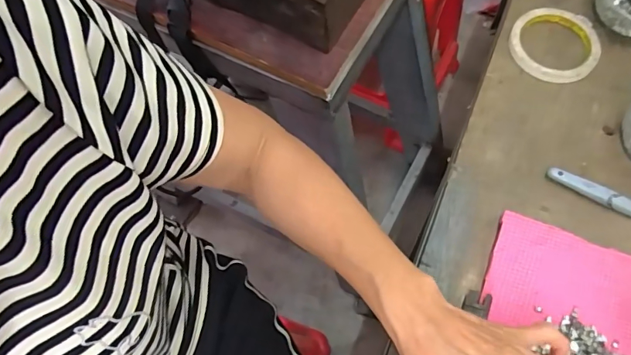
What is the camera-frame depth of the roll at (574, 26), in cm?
48.6
